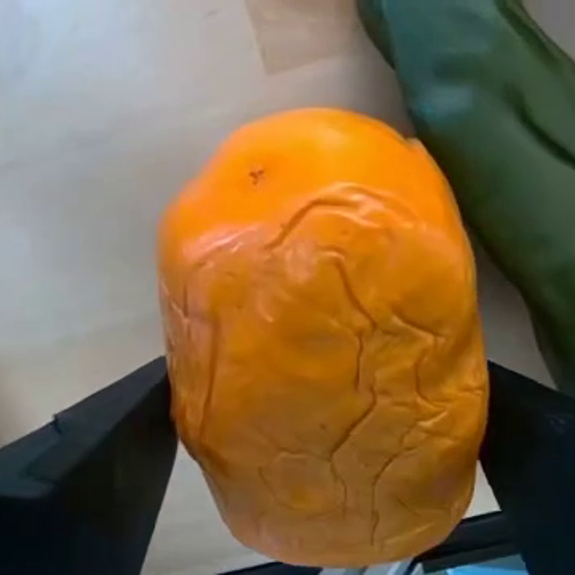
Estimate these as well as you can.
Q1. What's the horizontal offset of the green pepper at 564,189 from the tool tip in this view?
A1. 3.5 centimetres right

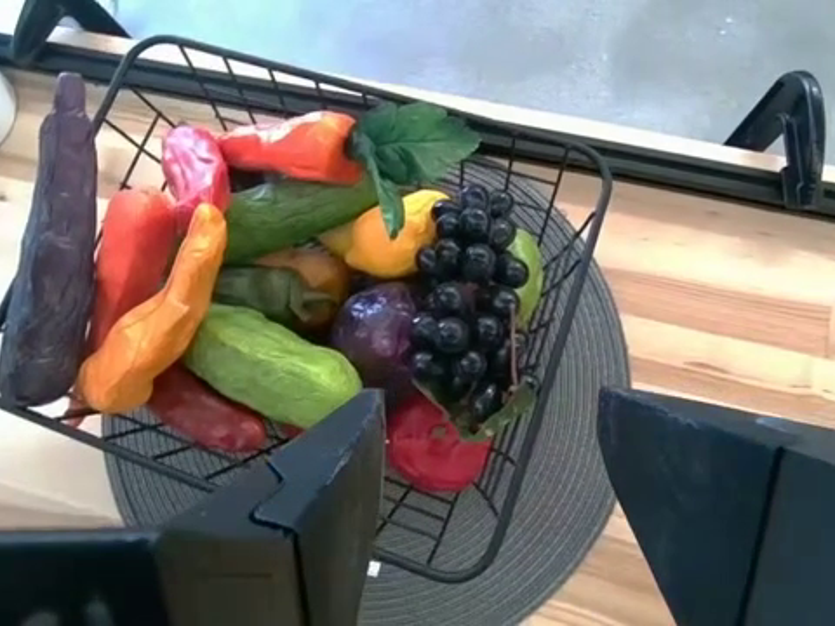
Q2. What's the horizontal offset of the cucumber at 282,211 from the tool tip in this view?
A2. 10.7 centimetres left

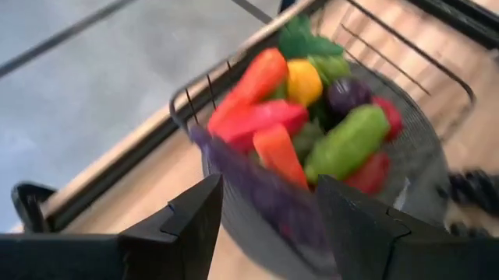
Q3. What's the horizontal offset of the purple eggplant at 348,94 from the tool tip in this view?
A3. 10.9 centimetres right

